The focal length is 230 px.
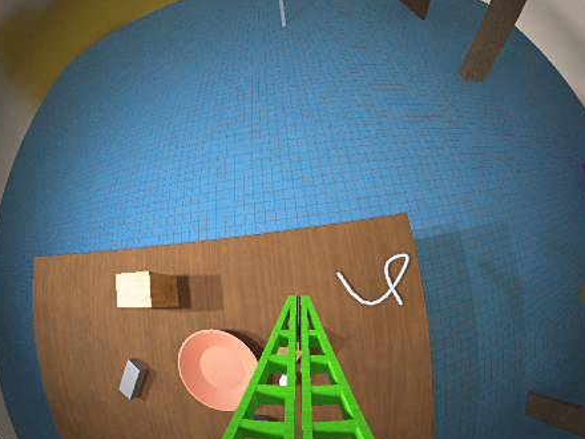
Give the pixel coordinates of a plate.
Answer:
[216,369]

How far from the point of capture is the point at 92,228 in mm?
1147

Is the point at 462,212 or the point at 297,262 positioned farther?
the point at 462,212

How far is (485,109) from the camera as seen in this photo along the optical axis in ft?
3.78

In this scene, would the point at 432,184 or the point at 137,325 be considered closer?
the point at 137,325

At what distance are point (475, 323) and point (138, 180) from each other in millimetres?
1979

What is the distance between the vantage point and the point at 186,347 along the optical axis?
0.31 m

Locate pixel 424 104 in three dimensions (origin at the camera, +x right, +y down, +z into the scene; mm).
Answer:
(829, -721, 1188)

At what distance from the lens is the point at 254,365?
299mm

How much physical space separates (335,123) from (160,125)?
1.15 meters

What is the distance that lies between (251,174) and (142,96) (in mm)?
1351

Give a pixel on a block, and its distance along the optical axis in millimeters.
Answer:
(146, 290), 288 millimeters

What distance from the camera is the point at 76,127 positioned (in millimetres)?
1547

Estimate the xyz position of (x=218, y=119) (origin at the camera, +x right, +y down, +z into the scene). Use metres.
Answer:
(-0.448, -0.597, 1.274)

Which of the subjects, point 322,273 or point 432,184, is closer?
point 322,273

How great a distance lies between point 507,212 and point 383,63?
1290 millimetres

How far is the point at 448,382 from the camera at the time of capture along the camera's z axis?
0.73 m

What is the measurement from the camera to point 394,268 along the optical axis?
1.125 ft

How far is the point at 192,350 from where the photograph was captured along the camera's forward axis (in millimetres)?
317
